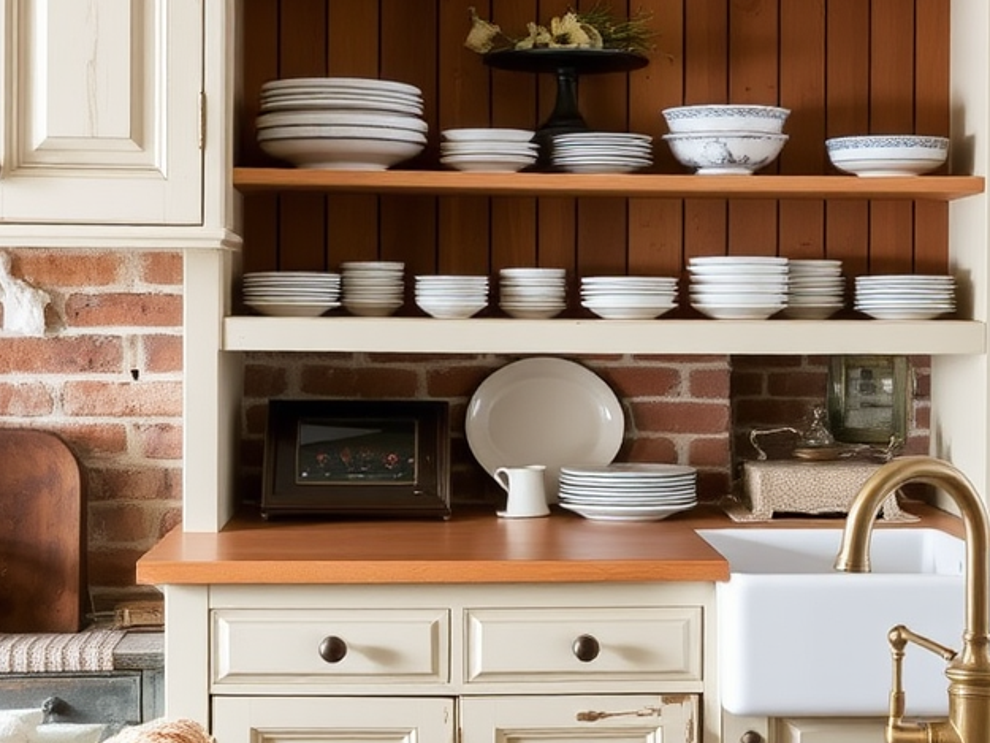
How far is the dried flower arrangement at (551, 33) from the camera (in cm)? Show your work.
Edge pixels: (467, 33), (653, 33)
Actual span ≈ 33.1 cm
Span in pixels = 653 − 467 = 186 px
Focal length ≈ 1770 px
Distance = focal length × actual span ÷ span in pixels = 1770 × 33.1 ÷ 186 = 315.0 cm
